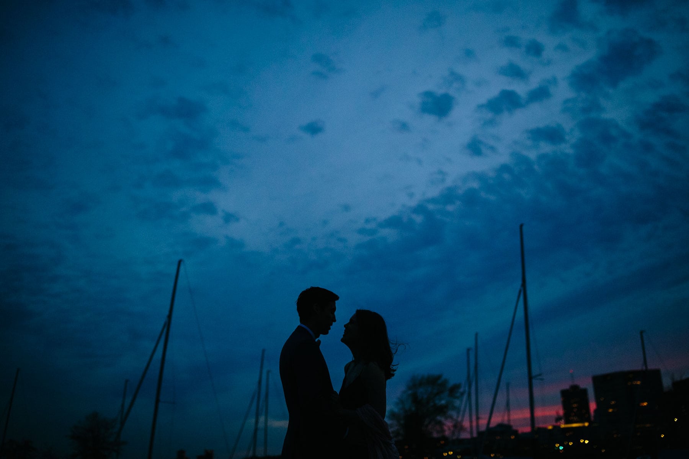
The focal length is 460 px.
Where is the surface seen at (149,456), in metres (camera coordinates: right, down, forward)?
(-10.31, 11.98, 24.45)

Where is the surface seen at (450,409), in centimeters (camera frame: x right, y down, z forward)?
(1237, 2101, 5419)

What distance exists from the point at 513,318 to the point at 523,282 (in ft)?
8.06

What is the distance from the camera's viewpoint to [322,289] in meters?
3.91

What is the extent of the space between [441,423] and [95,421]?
3814cm

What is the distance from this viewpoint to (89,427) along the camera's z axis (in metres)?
48.9

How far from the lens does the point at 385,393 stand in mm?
3730

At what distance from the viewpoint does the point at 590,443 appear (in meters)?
37.9

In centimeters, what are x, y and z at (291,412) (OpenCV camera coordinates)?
(-40, 138, 349)

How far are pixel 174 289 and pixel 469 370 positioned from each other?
38577 millimetres

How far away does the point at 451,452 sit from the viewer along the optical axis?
47.0 metres

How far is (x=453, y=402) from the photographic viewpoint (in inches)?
2148

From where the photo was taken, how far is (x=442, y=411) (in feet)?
178

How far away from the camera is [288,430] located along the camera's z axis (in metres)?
3.45

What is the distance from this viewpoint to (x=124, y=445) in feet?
166
